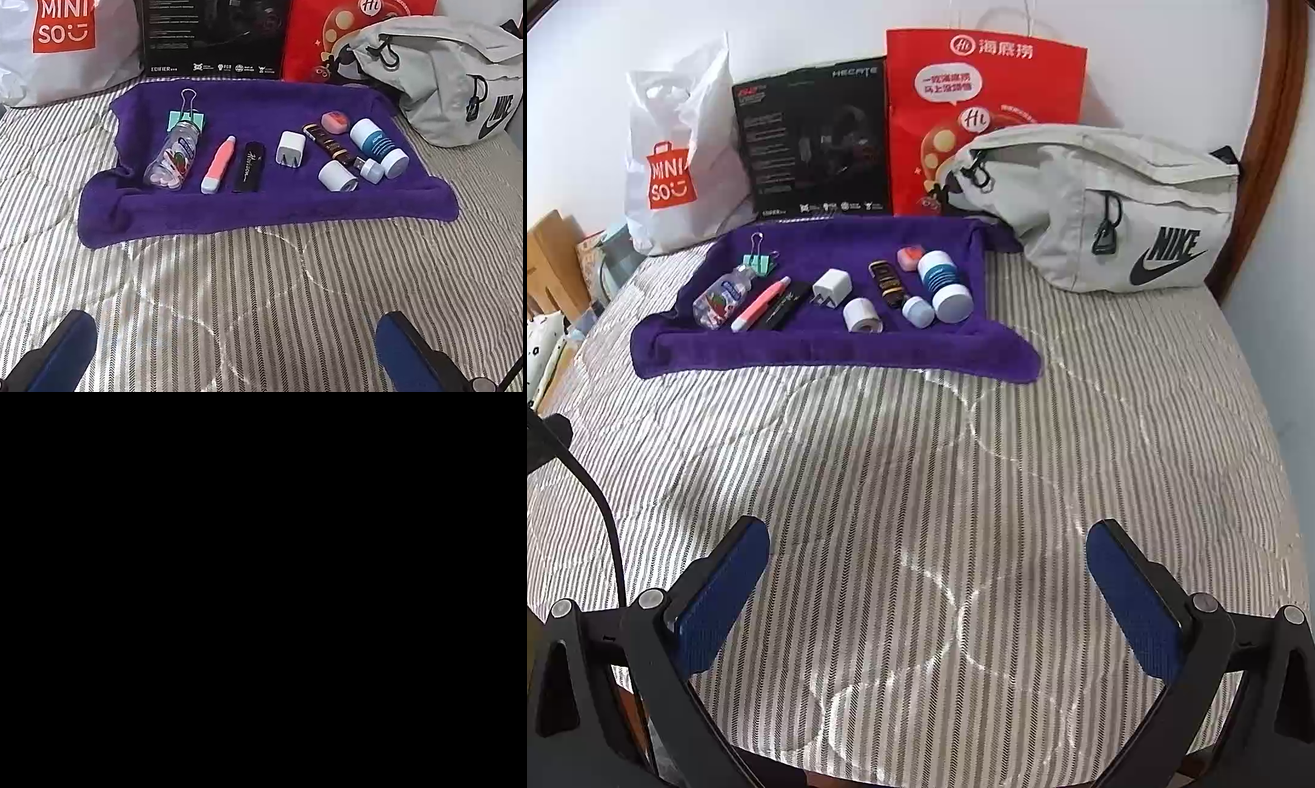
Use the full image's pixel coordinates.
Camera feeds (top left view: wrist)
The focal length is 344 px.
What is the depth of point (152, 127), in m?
0.398
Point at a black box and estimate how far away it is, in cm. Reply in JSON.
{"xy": [217, 3], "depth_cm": 41.0}
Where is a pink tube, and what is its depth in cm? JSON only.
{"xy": [218, 165], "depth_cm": 34.9}
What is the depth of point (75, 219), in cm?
31.4
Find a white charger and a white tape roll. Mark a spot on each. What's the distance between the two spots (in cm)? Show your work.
White charger: pixel (291, 149), depth ≈ 35.7 cm
White tape roll: pixel (337, 176), depth ≈ 33.3 cm
Gap in the image plane ≈ 5.3 cm
Depth gap = 35.7 - 33.3 = 2.4 cm
Total distance = √(gap in the image plane² + depth gap²) = √(5.3² + 2.4²) = 5.8 cm
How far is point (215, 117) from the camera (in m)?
0.423
